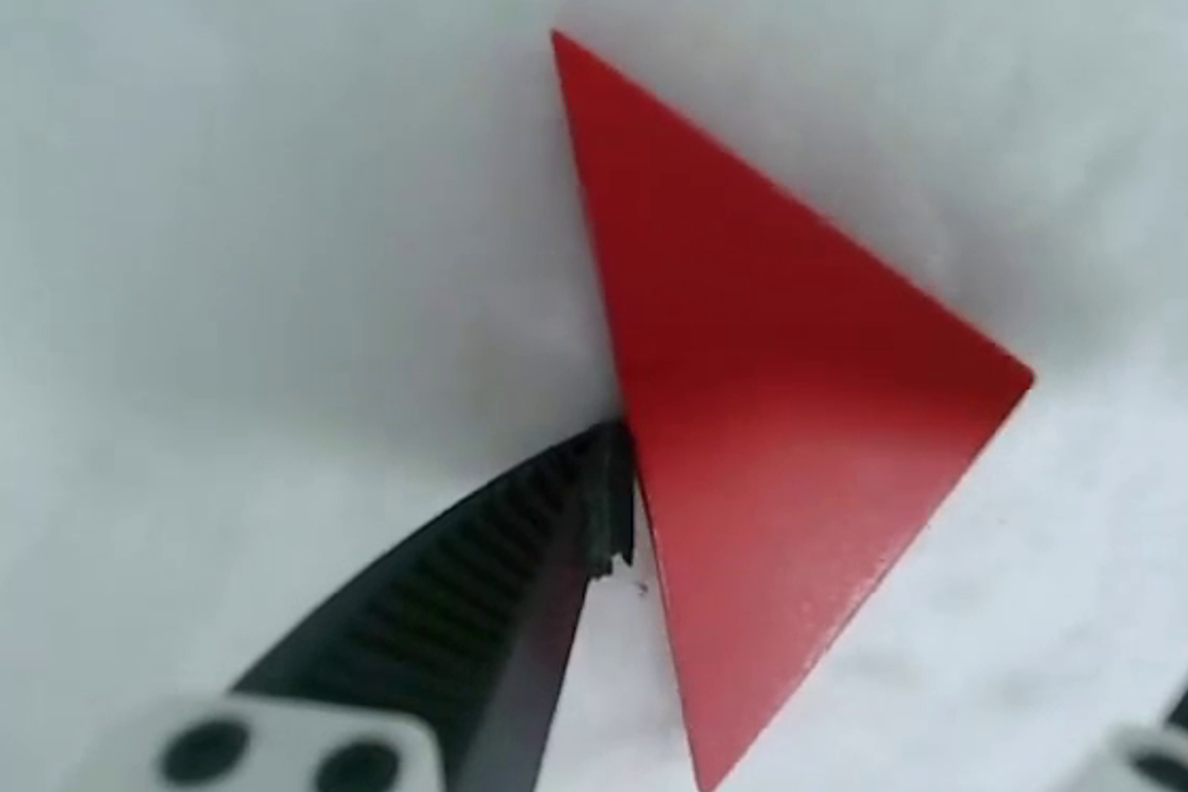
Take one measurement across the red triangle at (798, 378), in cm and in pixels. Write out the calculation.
Actual size ~ 4.4 cm
Opposite edges: (626, 413), (992, 340)
Size in the image = sqrt((992 - 626)**2 + (413 - 340)**2) = 373 px
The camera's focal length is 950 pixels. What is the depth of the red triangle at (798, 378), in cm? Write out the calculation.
Distance from the camera = focal length * actual size / size in the image = 950 * 4.4 / 373 = 11.2 cm
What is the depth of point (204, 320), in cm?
10.9
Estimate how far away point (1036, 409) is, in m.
0.124
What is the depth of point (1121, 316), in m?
0.121
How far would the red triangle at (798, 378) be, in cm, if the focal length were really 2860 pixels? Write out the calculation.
Distance from the camera = focal length * actual size / size in the image = 2860 * 4.4 / 373 = 33.7 cm
